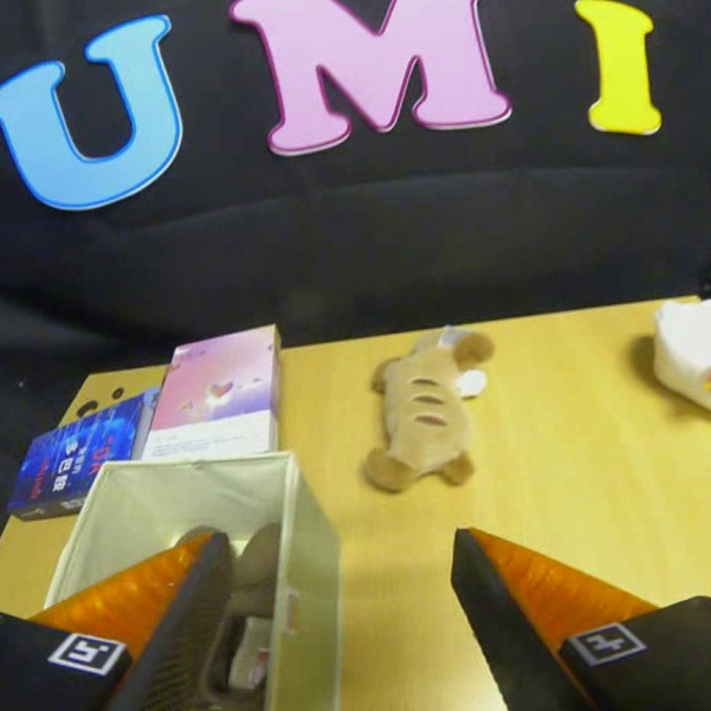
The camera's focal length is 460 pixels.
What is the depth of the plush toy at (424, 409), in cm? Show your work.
Real span ≈ 10.2 cm
Endpoints: (381, 403), (469, 417)
Span in the image = √((469 − 381)² + (417 − 403)²) = 89 px
Depth = focal length × real span ÷ span in the image = 460 × 10.2 ÷ 89 = 52.7 cm
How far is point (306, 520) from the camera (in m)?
0.337
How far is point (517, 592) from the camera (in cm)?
9.9
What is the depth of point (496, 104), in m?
0.533
